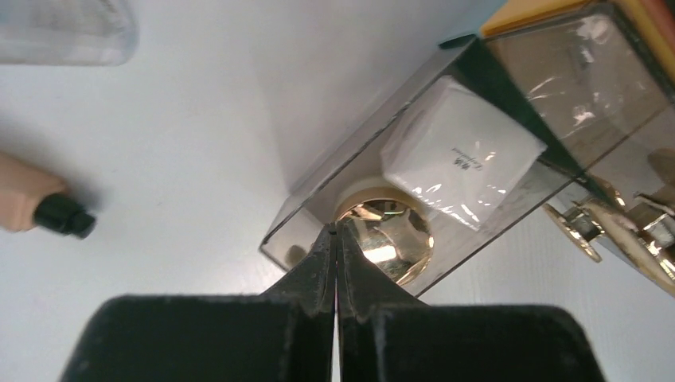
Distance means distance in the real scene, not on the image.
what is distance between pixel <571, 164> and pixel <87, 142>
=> 27.5 cm
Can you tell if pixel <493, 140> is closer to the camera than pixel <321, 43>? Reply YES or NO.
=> YES
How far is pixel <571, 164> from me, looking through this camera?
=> 14.6 cm
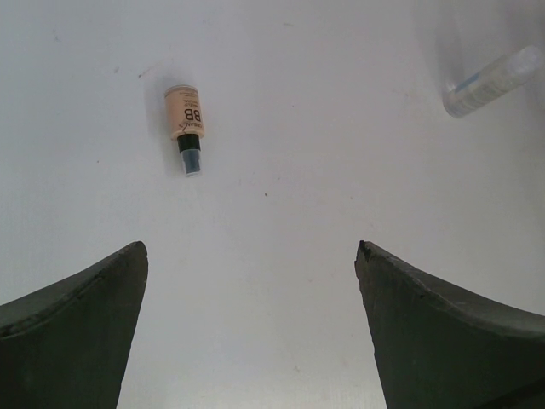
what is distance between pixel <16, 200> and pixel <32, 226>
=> 3.1 cm
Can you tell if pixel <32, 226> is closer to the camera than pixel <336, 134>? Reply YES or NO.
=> YES
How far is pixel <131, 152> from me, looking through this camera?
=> 39.1 cm
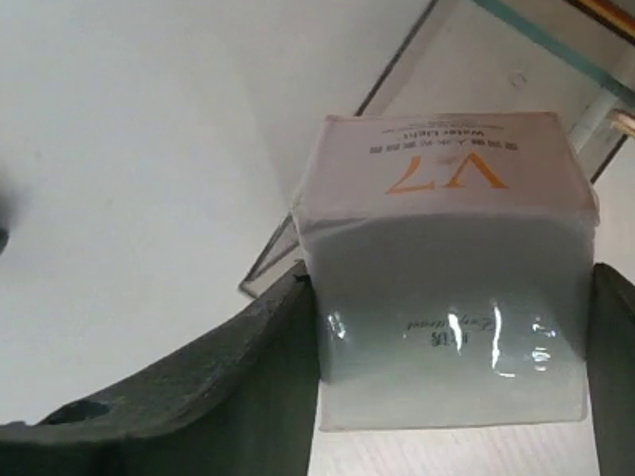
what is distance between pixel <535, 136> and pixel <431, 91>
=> 14.4 cm
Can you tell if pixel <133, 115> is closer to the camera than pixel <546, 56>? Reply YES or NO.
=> NO
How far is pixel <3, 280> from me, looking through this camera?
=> 34.2 cm
